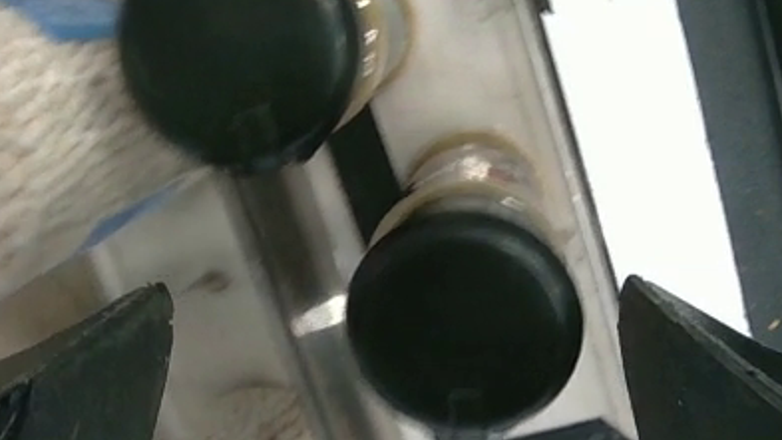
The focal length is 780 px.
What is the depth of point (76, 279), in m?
0.25
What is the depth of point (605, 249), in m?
0.23
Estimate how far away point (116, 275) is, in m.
0.25
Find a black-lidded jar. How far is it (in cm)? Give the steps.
Location: (464, 311)
Opposite edges: (348, 328), (557, 255)
Span in pixels = √((557 − 348)² + (328 − 255)²) = 221 px
Physical span ≈ 3.7 cm
Distance = focal length × physical span / span in pixels = 780 × 3.7 / 221 = 13.1 cm
